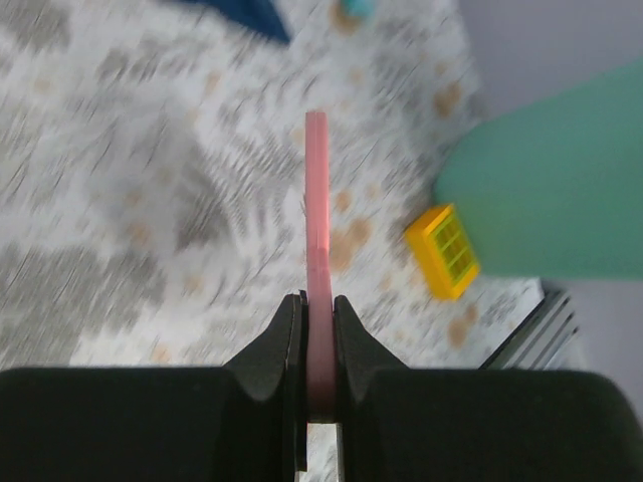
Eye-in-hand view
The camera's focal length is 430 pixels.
Seen from the camera, the spot at pixel 598,254 lies at a depth of 441 mm.
Seen from the camera, the spot at pixel 246,182 lies at a depth of 392 mm.
Seen from the camera, the spot at pixel 279,323 lies at a depth of 110 mm.
Seen from the camera, the spot at pixel 434,154 lies at a depth of 562 mm.
Seen from the camera, the spot at pixel 175,325 lies at a depth of 340 mm.
Seen from the camera, the spot at pixel 498,283 lies at a depth of 623 mm.
The distance between the lens and the spot at pixel 254,167 is 398 mm.
The distance of the spot at pixel 598,254 from the spot at pixel 498,283 is about 191 mm.
